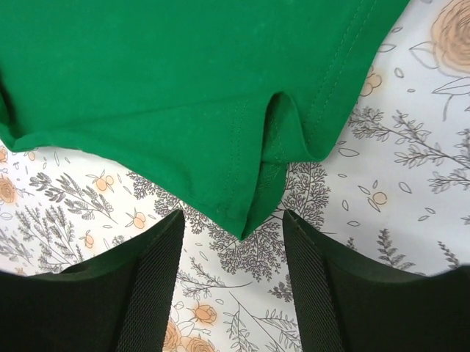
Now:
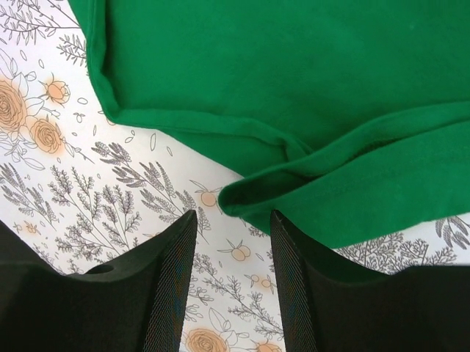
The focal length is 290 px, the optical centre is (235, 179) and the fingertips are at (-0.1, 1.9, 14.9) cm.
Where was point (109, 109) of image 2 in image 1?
[9, 144]
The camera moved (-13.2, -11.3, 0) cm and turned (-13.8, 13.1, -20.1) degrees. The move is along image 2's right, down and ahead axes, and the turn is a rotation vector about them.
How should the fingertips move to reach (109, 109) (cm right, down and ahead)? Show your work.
Same point in image 1: (9, 144)
Lens distortion: small
With the camera's turn undone = (9, 144) rotated by (13.8, -13.1, 20.1) degrees = (-106, -72)
Disparity in x = -106 − 109 = -215 px
Pixels from centre = -106 − 235 = -341 px
Depth = (focal length × move right − pixels from centre × move ahead) ÷ disparity = (290 × (-13.2) − (-341) × 0) ÷ (-215) = (-3828 − 0) ÷ (-215) = -3828 ÷ (-215) = 17.8 cm
Right of the camera = (x − centre x) × depth ÷ focal length = (109 − 235) × 17.8 ÷ 290 = -7.7 cm
Down from the camera = (y − centre y) × depth ÷ focal length = (109 − 179) × 17.8 ÷ 290 = -4.3 cm
From the fingertips = (right, down, depth) − fingertips = (-7.7, -4.3, 17.8) − (-0.1, 1.9, 14.9) = (-7.6, -6.2, 2.9) cm
Would closing now pinch that exact spot? no
